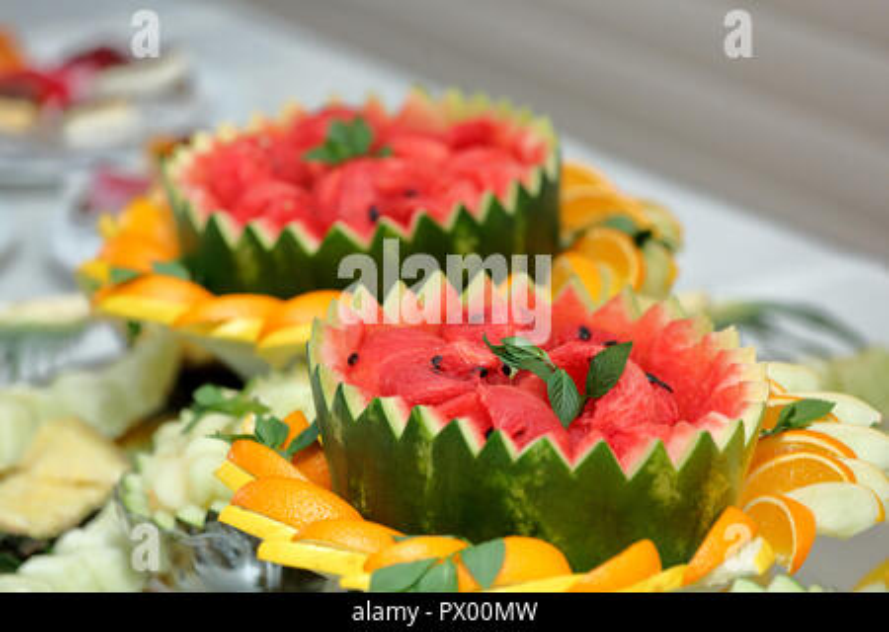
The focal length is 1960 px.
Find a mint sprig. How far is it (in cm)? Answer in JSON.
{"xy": [560, 378], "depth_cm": 99.6}
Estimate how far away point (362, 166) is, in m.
1.346
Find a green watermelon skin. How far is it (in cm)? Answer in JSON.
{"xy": [524, 480], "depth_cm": 98.0}
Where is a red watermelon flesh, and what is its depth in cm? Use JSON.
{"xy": [520, 401], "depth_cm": 99.8}
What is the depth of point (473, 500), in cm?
99.2
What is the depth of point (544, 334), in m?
1.073
